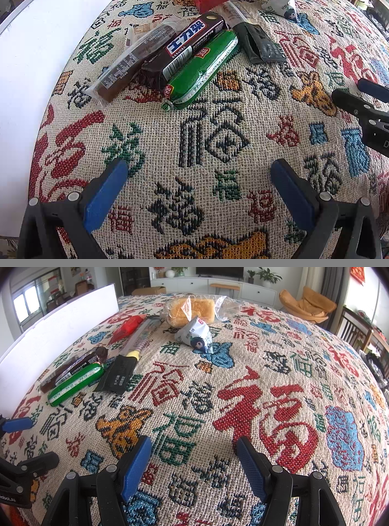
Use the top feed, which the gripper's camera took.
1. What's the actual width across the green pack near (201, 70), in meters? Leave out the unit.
0.023
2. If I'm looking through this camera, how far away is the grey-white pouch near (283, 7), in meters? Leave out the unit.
0.197
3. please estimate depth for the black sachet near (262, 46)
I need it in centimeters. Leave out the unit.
15.9
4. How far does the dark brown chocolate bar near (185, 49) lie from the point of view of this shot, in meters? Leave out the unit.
0.137
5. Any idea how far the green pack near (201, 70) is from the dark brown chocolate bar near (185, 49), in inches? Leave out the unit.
1.1
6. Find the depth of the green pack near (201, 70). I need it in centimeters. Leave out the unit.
12.8
